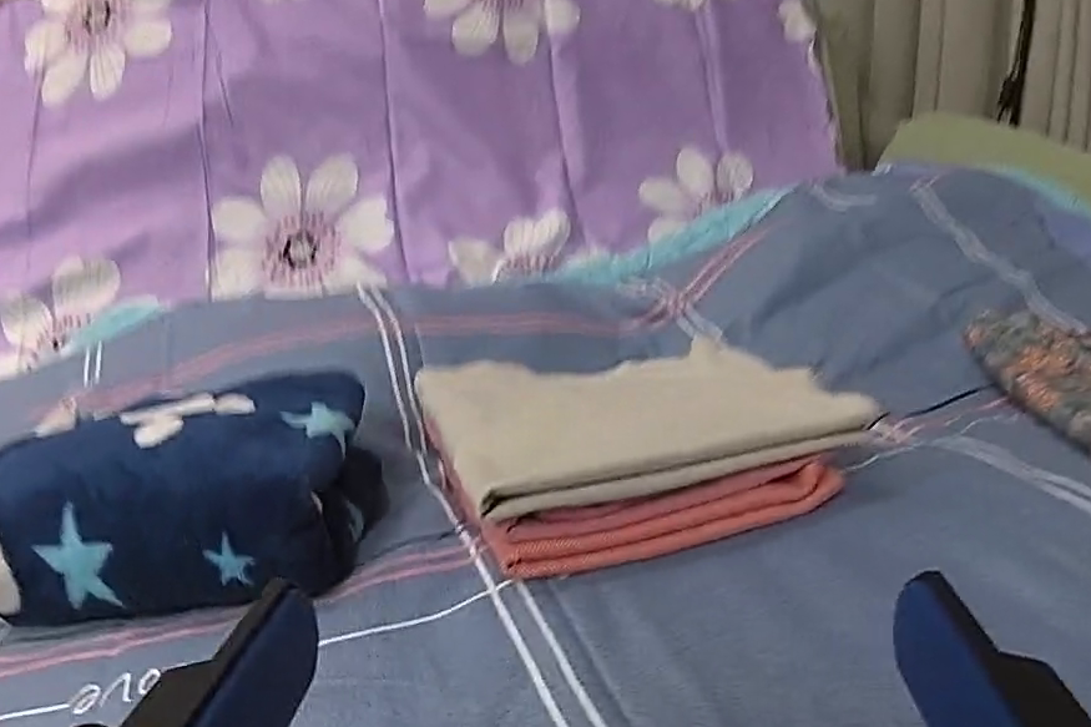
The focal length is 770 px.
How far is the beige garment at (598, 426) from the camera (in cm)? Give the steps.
Actual size ~ 23.4 cm
Edge pixels: (440, 447), (856, 394)
Size in the image = sqrt((856 - 440)**2 + (447 - 394)**2) = 419 px
Depth = focal length * actual size / size in the image = 770 * 23.4 / 419 = 43.0 cm
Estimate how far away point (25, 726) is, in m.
0.25
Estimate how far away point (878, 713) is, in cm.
27.8
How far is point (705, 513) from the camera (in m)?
0.39
